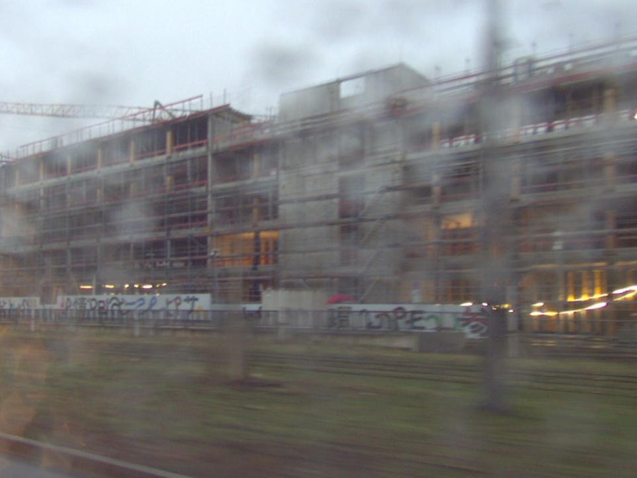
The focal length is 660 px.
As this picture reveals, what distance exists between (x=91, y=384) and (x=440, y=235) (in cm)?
3991

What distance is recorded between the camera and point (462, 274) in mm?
47925

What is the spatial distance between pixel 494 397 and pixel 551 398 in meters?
1.02

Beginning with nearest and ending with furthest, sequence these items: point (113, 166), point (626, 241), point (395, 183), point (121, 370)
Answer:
1. point (121, 370)
2. point (626, 241)
3. point (395, 183)
4. point (113, 166)

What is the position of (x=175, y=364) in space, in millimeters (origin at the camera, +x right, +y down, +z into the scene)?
(-3907, 3349, 17656)

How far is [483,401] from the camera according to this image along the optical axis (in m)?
10.4

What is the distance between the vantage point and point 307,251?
52516mm

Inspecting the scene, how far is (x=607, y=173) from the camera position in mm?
43629

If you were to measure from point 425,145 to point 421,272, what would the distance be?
922 centimetres

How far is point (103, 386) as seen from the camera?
10.6 metres

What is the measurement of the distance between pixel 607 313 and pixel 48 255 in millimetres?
59262

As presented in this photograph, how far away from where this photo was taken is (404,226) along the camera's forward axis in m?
50.7

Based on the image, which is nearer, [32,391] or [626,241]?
[32,391]

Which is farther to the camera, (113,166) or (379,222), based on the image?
(113,166)

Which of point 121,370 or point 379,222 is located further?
point 379,222

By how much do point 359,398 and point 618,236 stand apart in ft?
119

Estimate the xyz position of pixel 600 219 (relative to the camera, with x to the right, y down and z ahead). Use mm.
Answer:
(16057, -983, 41681)

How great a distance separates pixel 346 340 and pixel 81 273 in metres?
46.8

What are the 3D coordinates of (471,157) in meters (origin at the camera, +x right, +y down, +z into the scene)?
(10.23, -5.36, 48.16)

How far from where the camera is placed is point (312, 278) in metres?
53.9

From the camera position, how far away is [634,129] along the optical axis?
4305 centimetres

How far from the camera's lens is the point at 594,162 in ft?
139

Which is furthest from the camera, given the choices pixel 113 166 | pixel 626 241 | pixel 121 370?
pixel 113 166
